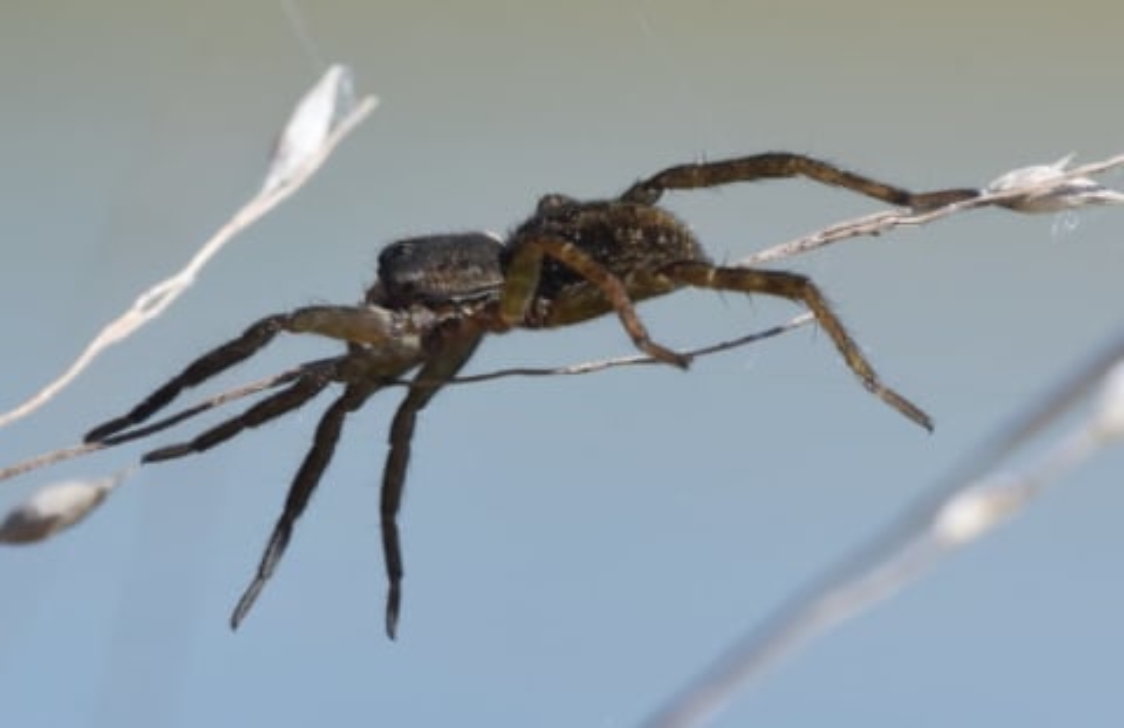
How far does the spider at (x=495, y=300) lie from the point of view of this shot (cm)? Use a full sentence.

From the viewpoint of this photo, the spider at (x=495, y=300) is 5 cm away.

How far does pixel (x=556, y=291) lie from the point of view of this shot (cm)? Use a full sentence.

From the viewpoint of this photo, pixel (x=556, y=291) is 5 cm away.

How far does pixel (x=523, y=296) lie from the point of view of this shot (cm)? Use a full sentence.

From the viewpoint of this photo, pixel (x=523, y=296) is 5 cm away.

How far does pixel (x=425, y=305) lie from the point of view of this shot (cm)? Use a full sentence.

From the viewpoint of this photo, pixel (x=425, y=305) is 6 cm away.

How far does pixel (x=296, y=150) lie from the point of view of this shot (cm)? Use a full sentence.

From the viewpoint of this photo, pixel (x=296, y=150) is 4 cm away.

